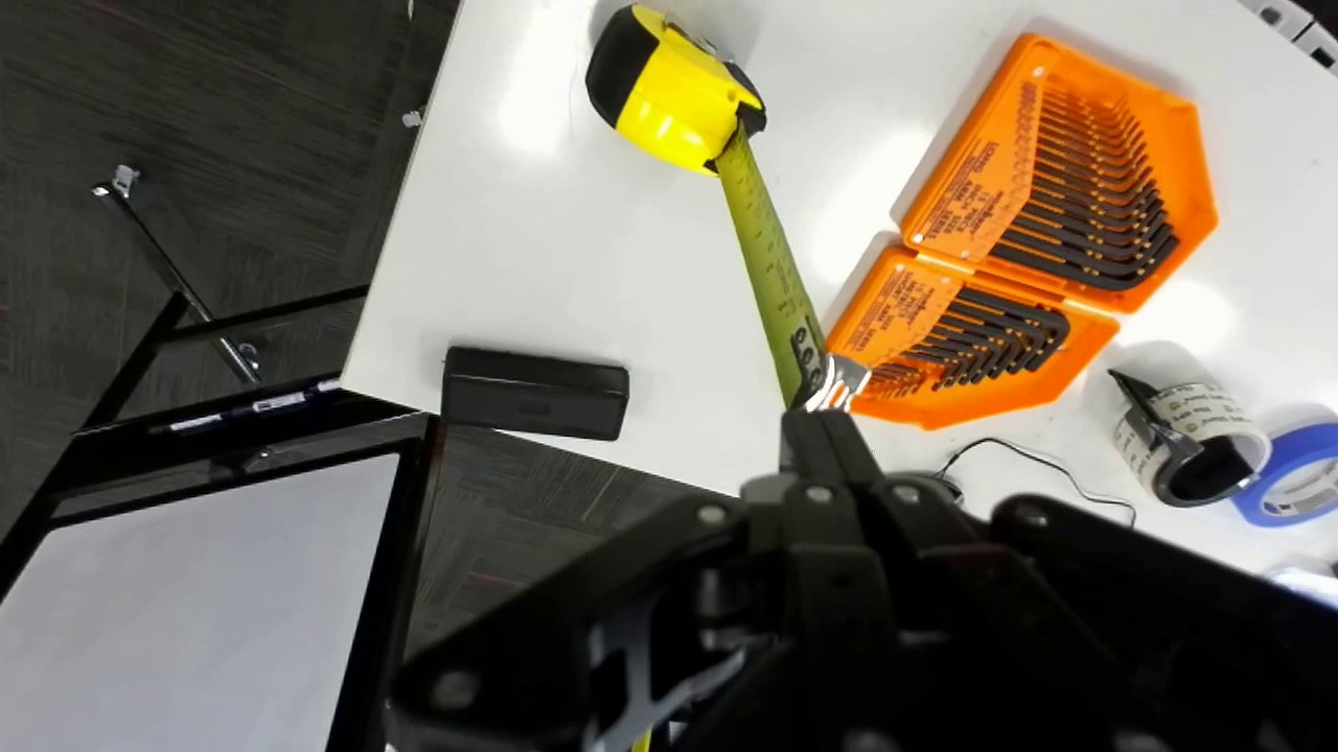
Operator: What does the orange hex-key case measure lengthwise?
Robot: 26.8 cm
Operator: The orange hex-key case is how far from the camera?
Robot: 45.4 cm
